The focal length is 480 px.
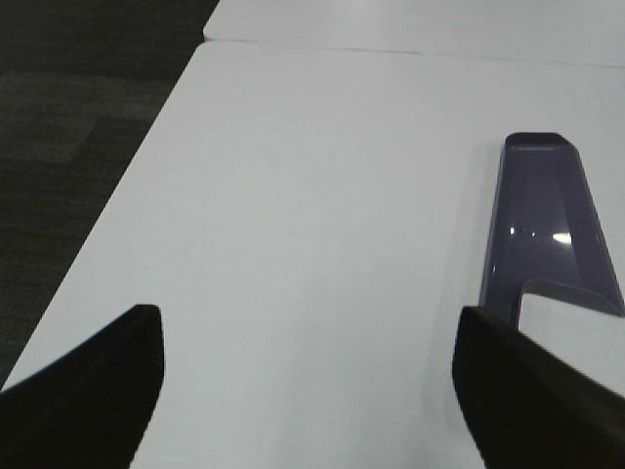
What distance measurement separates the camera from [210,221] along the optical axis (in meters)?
0.46

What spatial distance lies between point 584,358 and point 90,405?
0.39 metres

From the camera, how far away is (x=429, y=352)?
1.236 feet

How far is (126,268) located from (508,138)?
1.274 ft

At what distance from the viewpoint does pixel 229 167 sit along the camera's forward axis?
0.50 meters

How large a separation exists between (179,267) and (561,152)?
37.8 cm

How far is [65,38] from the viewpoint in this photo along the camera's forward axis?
2001 mm

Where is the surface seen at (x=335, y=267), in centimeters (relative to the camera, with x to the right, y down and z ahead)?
(2.2, 4.8, 42.4)

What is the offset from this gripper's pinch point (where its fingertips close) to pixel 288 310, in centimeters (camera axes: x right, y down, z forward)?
(-1.8, 4.9, 27.8)

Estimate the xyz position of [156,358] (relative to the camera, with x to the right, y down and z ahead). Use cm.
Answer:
(-3.7, 3.4, 11.5)

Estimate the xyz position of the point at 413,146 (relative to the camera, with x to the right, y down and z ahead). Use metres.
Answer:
(0.110, -0.072, 0.518)

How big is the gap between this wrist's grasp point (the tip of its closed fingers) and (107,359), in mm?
49

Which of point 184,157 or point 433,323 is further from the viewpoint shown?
point 184,157

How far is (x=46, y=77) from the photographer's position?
72.36 inches

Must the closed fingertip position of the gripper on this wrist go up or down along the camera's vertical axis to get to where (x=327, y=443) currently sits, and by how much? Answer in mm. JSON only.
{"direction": "down", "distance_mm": 127}

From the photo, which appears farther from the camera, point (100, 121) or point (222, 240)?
point (100, 121)

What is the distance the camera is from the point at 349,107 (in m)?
0.56

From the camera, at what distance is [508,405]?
0.10 meters

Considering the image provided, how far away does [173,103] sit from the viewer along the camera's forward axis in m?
0.56

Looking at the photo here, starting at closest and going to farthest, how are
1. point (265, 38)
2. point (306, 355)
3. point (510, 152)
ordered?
point (306, 355), point (510, 152), point (265, 38)

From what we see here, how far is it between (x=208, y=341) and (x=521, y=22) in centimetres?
58.7

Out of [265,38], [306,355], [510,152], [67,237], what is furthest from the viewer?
[67,237]

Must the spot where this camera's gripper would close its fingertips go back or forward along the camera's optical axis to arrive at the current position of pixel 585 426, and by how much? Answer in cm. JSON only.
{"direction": "back", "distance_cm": 5.0}

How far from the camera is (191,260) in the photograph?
42.9cm

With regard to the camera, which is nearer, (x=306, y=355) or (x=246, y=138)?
(x=306, y=355)

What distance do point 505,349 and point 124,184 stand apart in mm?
453

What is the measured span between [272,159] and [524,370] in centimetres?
43.3
